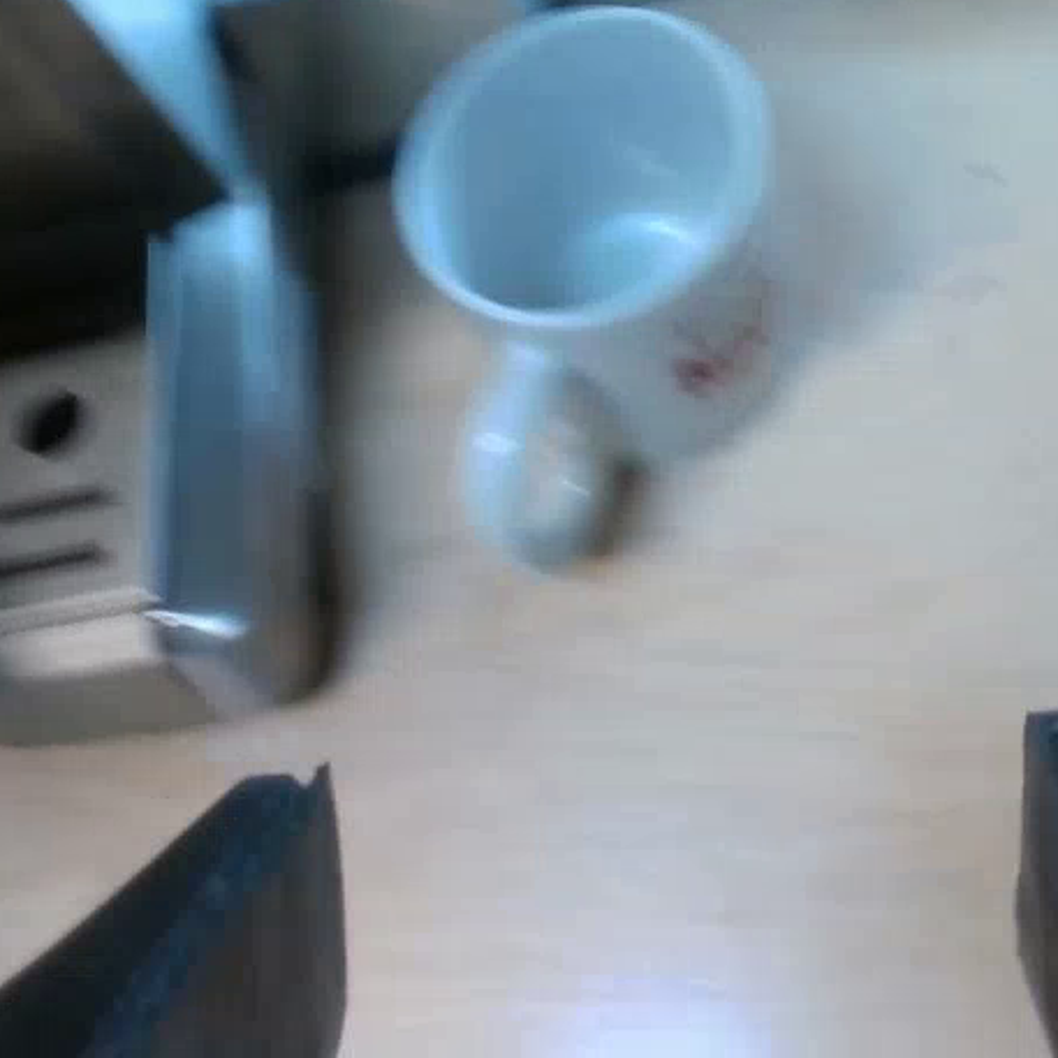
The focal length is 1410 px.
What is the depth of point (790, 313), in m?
0.387
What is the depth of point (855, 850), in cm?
34.8
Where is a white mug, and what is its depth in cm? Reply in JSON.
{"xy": [584, 177], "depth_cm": 37.2}
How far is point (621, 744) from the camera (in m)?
0.369
